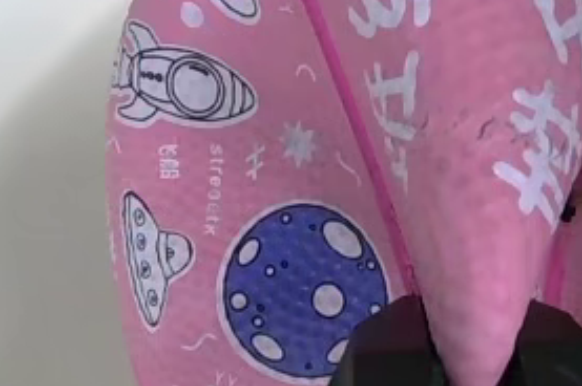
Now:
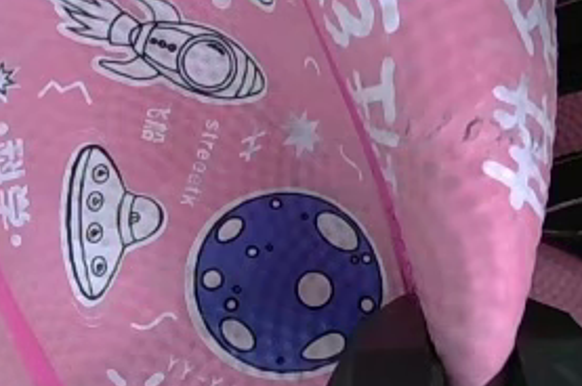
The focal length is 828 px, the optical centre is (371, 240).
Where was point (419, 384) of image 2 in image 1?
on the gripper
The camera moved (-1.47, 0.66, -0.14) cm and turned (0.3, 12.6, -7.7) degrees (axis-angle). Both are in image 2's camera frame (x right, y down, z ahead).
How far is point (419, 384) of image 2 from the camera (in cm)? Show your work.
Match in image 1: it moves with the camera, so can't triangulate
Depth by eye ≈ 6.7 cm
